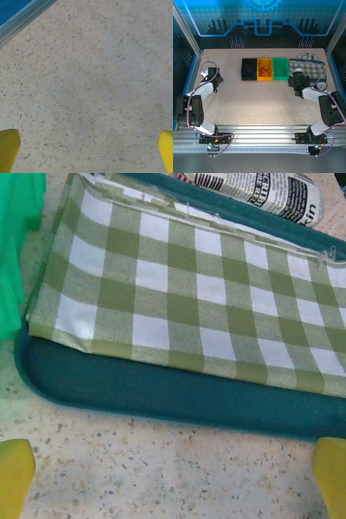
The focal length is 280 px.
Q: Could you estimate how far the teal tray at 175,396 is from the camera?
A) 28.1 cm
B) 17.9 cm
A: B
Q: need distance the point at 34,331 to the point at 248,217
A) 37.6 cm
B) 22.7 cm
A: B
Q: Range to the green-and-white checked cloth at 225,317?
A) 10.8 cm
B) 21.5 cm
A: B
Q: Quick one: depth of the printed tube at 261,191?
A) 15.7 cm
B) 26.7 cm
A: B
Q: Distance from camera to the point at 282,357: does it exceed 44 cm?
A) Yes
B) No
A: B
Q: The point at 227,310 or the point at 34,331: which one is nearer the camera?
A) the point at 227,310
B) the point at 34,331
A: B
